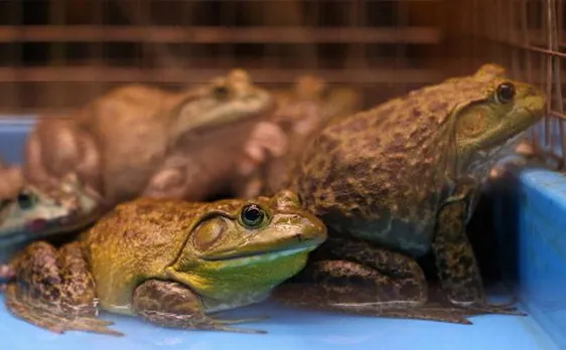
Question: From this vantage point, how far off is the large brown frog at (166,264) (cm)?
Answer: 54.8 cm

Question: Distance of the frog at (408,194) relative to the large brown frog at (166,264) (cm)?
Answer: 11.2 cm

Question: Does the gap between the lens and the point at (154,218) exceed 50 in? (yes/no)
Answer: No

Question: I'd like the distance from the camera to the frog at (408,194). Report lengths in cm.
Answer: 56.2 cm

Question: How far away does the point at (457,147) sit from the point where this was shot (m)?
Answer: 0.570 m

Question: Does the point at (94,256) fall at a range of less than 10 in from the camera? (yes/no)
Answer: No

